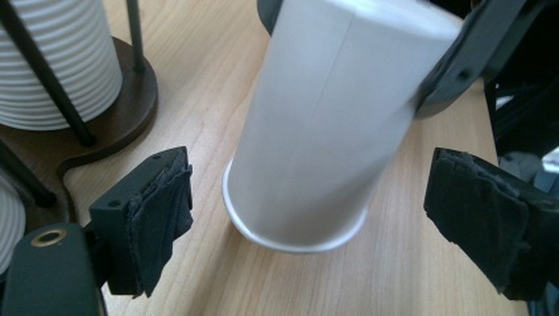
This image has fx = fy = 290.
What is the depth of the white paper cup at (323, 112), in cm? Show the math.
True size: about 5.4 cm
Edges: (258, 79), (396, 149)
Size in pixels = sqrt((396 - 258)^2 + (149 - 79)^2) = 155 px
Distance = focal length * true size / size in pixels = 290 * 5.4 / 155 = 10.1 cm
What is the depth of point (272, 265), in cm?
16.7
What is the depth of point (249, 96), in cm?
22.8
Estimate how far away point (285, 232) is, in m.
0.116
